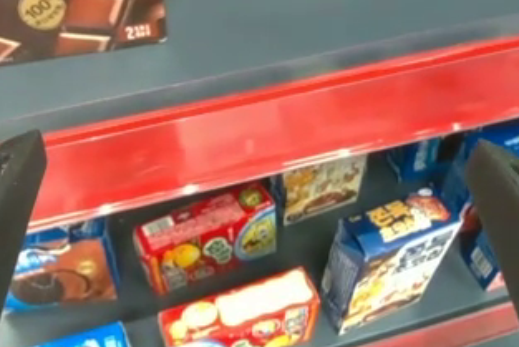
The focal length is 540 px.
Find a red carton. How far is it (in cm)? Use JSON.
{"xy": [214, 234], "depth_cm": 59.9}
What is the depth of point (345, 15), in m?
0.281
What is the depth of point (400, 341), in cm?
62.1
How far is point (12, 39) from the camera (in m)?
0.253
